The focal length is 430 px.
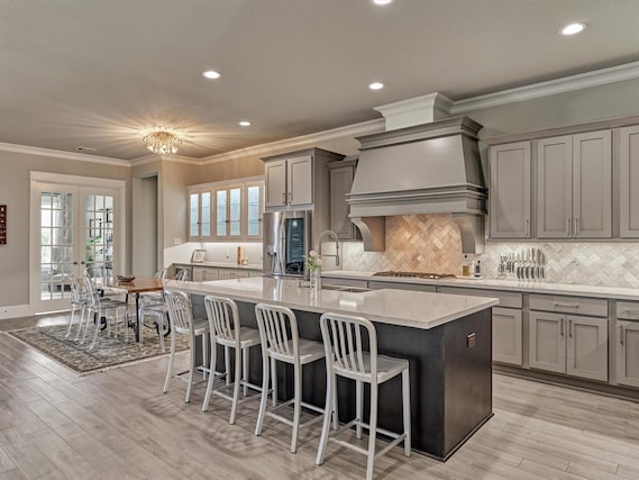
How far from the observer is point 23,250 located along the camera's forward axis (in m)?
7.38

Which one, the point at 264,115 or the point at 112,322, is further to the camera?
the point at 112,322

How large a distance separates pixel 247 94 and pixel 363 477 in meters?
3.90

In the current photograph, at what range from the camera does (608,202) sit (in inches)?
152

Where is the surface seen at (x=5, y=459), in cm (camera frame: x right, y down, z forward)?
(-196, 136, 266)

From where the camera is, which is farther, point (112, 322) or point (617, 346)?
point (112, 322)

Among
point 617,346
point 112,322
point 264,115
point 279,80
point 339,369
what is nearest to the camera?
point 339,369

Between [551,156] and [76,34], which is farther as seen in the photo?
[551,156]

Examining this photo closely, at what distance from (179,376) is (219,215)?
392cm

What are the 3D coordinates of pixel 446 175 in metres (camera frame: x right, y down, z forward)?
(1.35, -0.68, 4.53)

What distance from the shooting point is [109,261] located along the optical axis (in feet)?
27.8

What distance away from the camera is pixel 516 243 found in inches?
181

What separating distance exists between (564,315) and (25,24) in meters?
4.98

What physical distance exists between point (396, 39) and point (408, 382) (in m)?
2.62

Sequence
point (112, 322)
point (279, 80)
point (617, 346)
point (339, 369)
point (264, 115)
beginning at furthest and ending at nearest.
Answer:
point (112, 322), point (264, 115), point (279, 80), point (617, 346), point (339, 369)

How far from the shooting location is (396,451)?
2725mm

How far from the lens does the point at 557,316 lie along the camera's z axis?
3.84 meters

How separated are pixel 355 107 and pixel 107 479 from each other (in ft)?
14.3

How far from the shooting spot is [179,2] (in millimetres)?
2888

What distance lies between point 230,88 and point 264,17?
154 centimetres

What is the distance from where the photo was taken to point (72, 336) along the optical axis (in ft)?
19.2

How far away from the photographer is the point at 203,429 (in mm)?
3060

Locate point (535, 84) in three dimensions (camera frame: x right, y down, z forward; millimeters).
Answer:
(2218, -1594, 4366)
